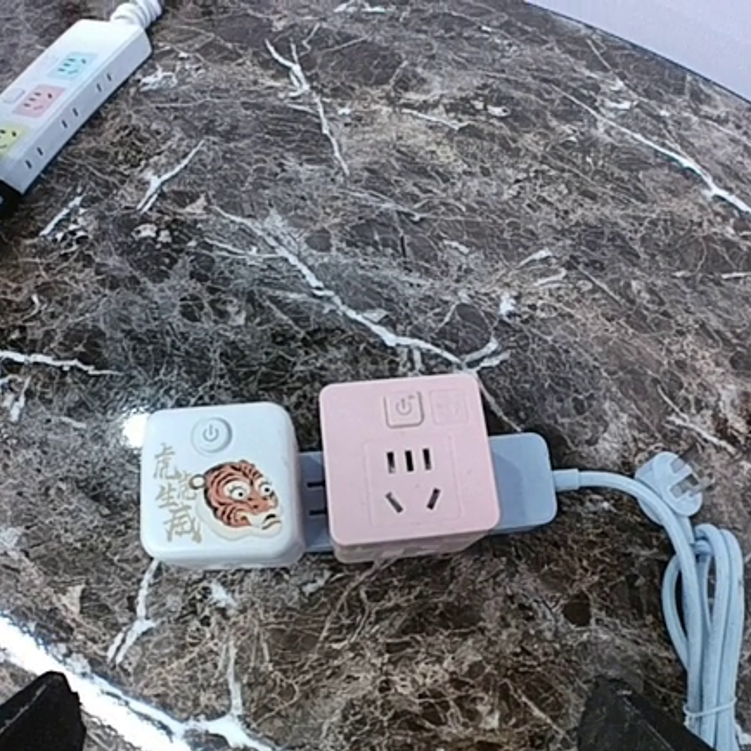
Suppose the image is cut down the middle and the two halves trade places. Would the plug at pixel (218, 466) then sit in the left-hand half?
No.
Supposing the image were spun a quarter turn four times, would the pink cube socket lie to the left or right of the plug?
Right.
